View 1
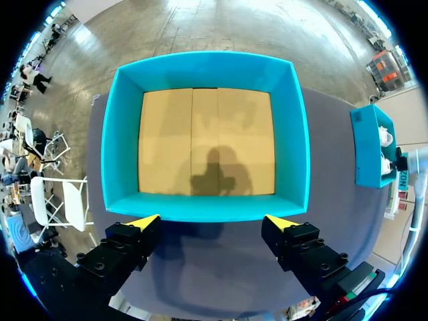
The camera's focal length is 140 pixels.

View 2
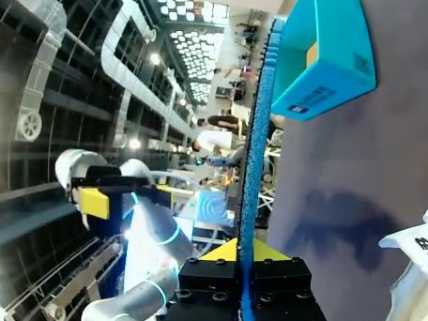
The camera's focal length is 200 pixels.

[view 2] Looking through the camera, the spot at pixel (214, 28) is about 250.0 inches away.
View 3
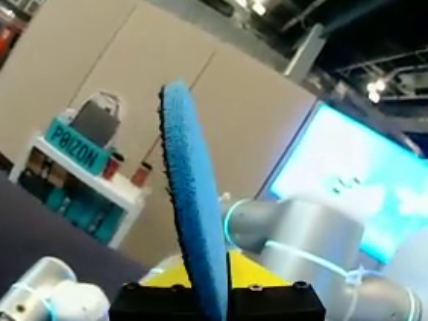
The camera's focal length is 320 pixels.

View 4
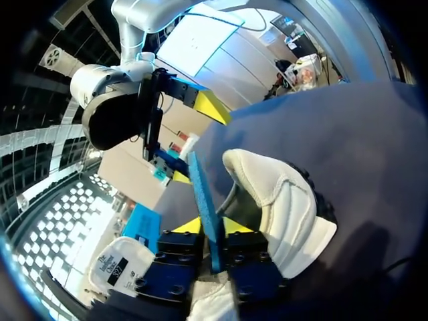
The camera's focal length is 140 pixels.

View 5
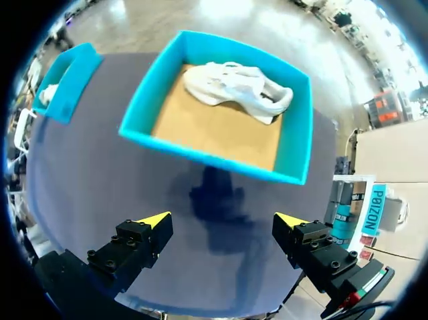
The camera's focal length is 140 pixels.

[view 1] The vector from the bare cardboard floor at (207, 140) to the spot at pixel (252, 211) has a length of 7.7 inches.
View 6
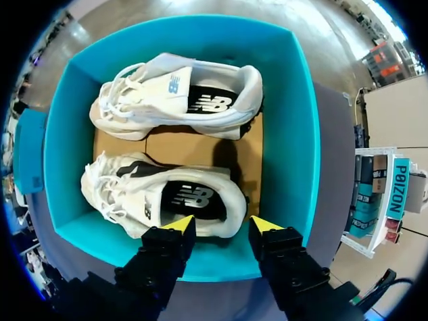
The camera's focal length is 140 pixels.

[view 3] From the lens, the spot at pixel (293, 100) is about 85.7 inches away.
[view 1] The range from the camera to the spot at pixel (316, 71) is 44.3 inches.
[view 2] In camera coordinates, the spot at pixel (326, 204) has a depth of 16.3 inches.
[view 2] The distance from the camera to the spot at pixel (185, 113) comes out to 327.1 inches.
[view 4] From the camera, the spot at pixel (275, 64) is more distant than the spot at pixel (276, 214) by 67.3 inches.
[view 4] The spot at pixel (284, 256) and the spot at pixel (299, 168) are 5.5 inches apart.
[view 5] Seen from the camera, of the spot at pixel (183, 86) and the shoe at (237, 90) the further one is the spot at pixel (183, 86).
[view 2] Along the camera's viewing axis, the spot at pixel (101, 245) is 221.8 inches out.
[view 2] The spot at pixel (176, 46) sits 289.8 inches from the camera.
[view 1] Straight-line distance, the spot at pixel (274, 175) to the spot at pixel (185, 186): 8.9 inches.
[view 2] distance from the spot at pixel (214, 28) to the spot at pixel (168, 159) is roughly 214.7 inches
